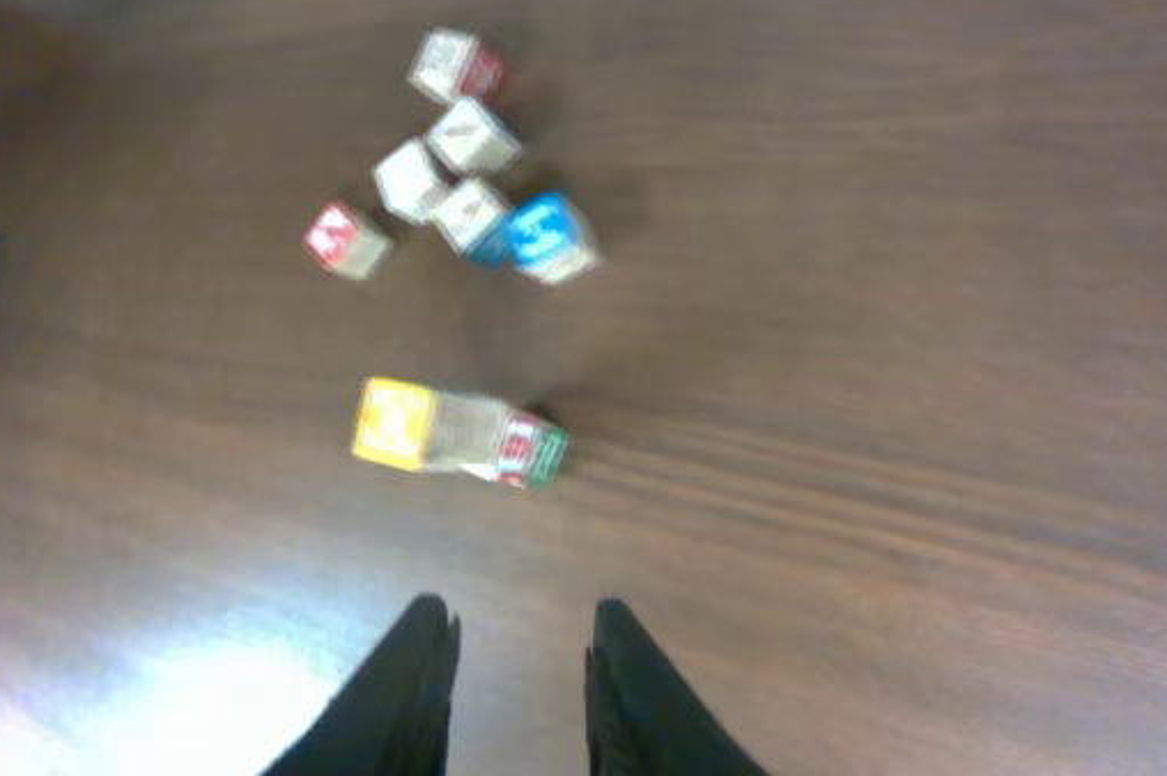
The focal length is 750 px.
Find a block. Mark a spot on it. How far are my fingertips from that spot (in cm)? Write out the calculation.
Where the fingertips would meet: pixel (513, 633), depth ≈ 9.5 cm
Block: pixel (458, 67), depth ≈ 41.5 cm
Ahead = object depth - fingertip depth = 41.5 - 9.5 = 32.0 cm
Right of the fingertips ≈ -3.1 cm
Down from the fingertips ≈ -19.8 cm
Straight-line distance = √(ahead² + right² + down²) = √(32.0² + (-3.1)² + (-19.8)²) = 37.8 cm
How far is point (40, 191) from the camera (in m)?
0.679
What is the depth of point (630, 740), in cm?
6.6
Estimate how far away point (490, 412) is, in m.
0.313
